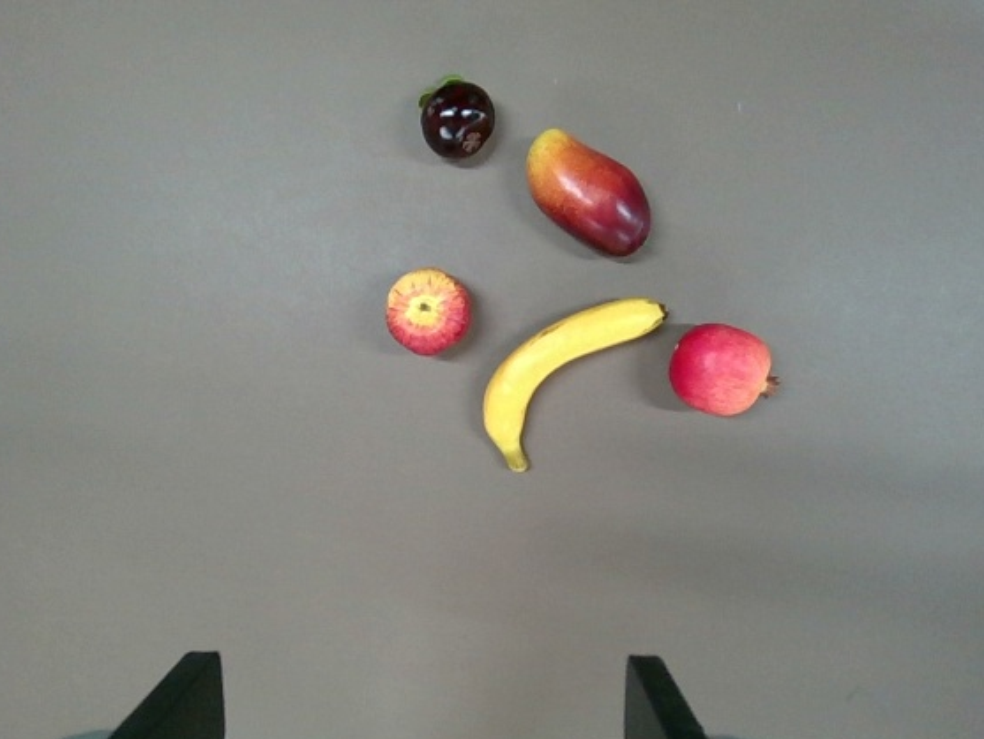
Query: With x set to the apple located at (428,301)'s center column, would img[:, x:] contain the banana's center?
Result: yes
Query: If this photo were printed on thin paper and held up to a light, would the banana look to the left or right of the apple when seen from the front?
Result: right
